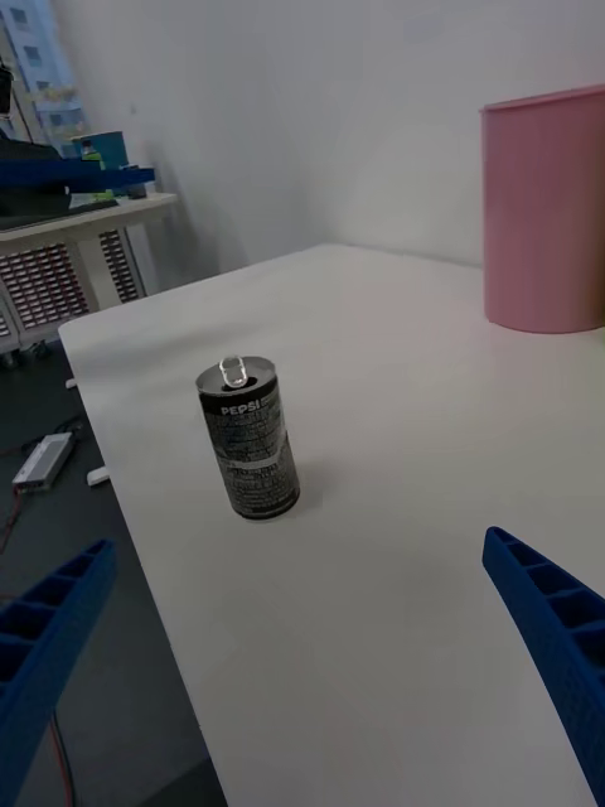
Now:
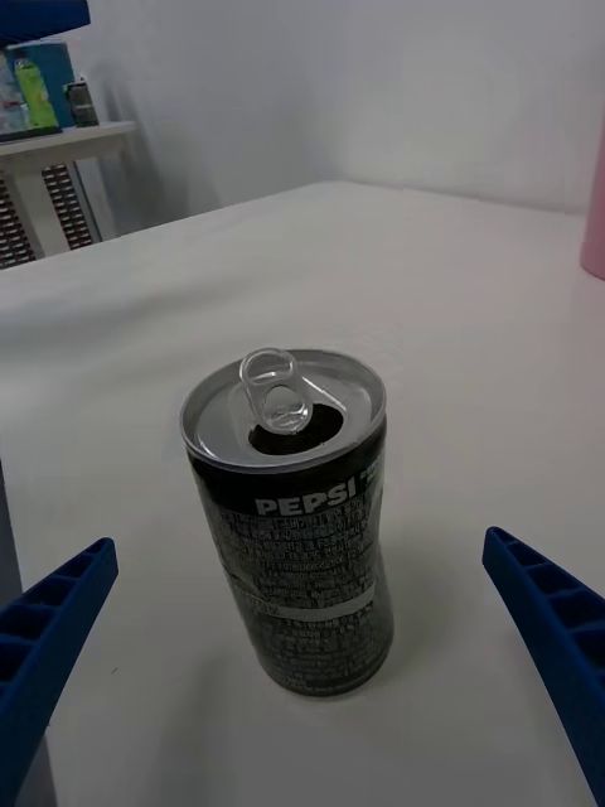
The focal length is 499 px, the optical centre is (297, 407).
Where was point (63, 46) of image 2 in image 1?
[120, 134]
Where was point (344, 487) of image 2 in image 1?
[254, 403]
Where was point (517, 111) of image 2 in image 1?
[456, 200]
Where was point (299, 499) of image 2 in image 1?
[236, 407]
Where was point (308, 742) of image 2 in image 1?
[251, 535]
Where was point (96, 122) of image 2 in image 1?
[144, 195]
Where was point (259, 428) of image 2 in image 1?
[226, 385]
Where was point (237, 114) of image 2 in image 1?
[259, 191]
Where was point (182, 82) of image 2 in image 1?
[215, 164]
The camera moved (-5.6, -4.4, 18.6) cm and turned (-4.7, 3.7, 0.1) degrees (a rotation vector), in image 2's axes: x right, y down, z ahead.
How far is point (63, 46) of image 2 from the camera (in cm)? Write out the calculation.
Same point in image 1: (120, 134)
Lens distortion: too large to triangulate
Depth by eye ≈ 160.9 cm
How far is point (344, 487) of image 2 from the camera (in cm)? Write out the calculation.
Same point in image 1: (254, 403)
Lens distortion: small
Corrected for the turn = (254, 403) rotated by (4.7, -3.7, -0.1) degrees = (221, 362)
Parallax in y = 362 - 487 = -125 px
Pixels from centre = 362 - 407 = -45 px
Depth = (focal length * move down - pixels from centre * move ahead) / parallax = (499 * (-4.4) - (-45) * 18.6) / (-125) = (-2195.6 - (-837)) / (-125) = -1358.6 / (-125) = 10.9 cm
